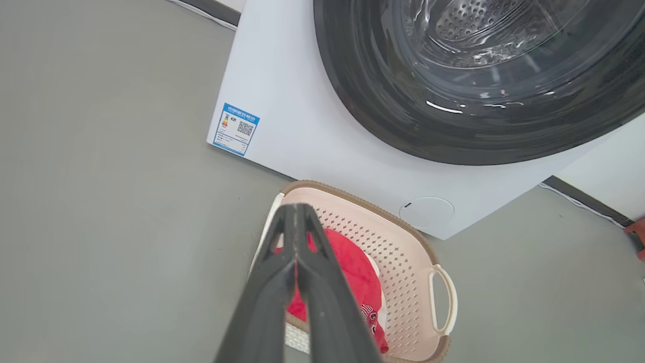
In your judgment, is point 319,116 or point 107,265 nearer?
point 107,265

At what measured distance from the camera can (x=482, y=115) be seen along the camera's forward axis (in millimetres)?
463

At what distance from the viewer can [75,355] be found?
1.104 feet

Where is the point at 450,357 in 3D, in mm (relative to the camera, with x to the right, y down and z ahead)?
(229, 316, 572)

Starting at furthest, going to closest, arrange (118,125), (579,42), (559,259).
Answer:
1. (559,259)
2. (118,125)
3. (579,42)

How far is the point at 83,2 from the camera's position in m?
0.691

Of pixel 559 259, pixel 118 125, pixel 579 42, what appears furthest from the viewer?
pixel 559 259

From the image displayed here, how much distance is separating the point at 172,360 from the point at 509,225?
903 millimetres

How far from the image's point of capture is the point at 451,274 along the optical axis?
0.694m

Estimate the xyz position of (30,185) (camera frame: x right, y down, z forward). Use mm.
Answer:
(-435, 7, 413)

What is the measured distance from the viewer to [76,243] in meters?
0.401

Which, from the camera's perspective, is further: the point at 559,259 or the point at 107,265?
the point at 559,259

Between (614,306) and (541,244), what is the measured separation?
0.263 metres

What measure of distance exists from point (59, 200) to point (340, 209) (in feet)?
1.416

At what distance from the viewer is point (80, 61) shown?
58.1cm

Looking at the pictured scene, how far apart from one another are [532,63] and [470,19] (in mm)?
109

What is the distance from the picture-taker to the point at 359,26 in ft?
1.258

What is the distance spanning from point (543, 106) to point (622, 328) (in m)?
0.836

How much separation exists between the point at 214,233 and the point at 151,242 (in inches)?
3.77

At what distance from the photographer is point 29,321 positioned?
33.1 cm

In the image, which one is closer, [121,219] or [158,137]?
[121,219]

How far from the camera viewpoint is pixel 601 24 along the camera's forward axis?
1.258 ft

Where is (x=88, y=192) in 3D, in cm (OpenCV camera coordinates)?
(-36.6, 1.8, 44.7)
